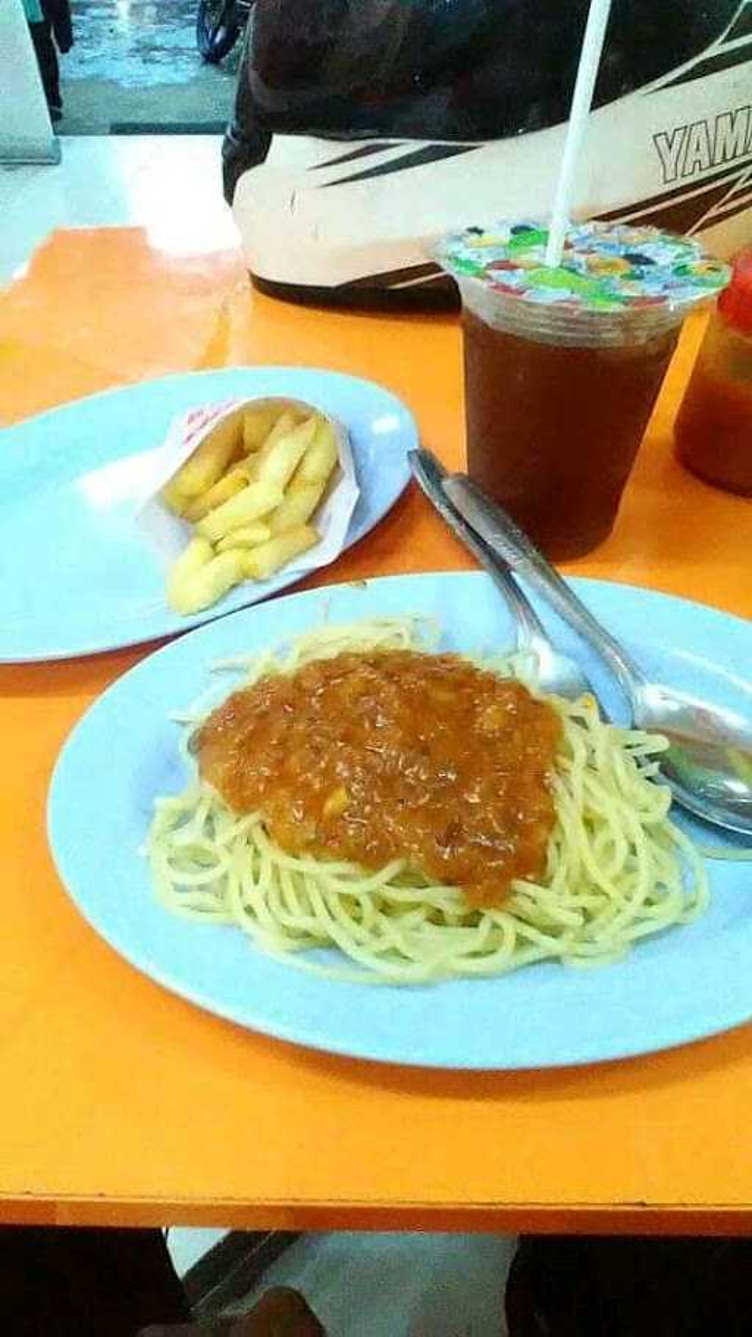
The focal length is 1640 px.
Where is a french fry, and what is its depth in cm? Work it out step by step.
Location: (240, 510)
Edge pixels: (200, 534), (281, 488)
Size in the image = sqrt((281 - 200)^2 + (534 - 488)^2) = 93 px
Actual size: about 3.4 cm
Depth = focal length * actual size / size in the image = 1640 * 3.4 / 93 = 60.0 cm
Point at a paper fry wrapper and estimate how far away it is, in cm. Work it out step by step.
Location: (191, 440)
Edge pixels: (150, 475), (359, 492)
Size in the image = sqrt((359 - 150)^2 + (492 - 475)^2) = 210 px
Actual size: about 7.8 cm
Depth = focal length * actual size / size in the image = 1640 * 7.8 / 210 = 60.9 cm
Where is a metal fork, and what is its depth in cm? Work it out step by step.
Location: (508, 588)
Edge pixels: (414, 450), (576, 697)
Size in the image = sqrt((576 - 414)^2 + (697 - 450)^2) = 295 px
Actual size: about 9.8 cm
Depth = focal length * actual size / size in the image = 1640 * 9.8 / 295 = 54.5 cm
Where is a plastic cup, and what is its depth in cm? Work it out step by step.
Location: (569, 365)
Edge pixels: (539, 547), (592, 224)
Size in the image = sqrt((592 - 539)^2 + (547 - 224)^2) = 327 px
Actual size: about 11.1 cm
Depth = focal length * actual size / size in the image = 1640 * 11.1 / 327 = 55.7 cm
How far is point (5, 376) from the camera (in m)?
0.742
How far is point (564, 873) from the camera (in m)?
0.491
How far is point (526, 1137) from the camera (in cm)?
41.9
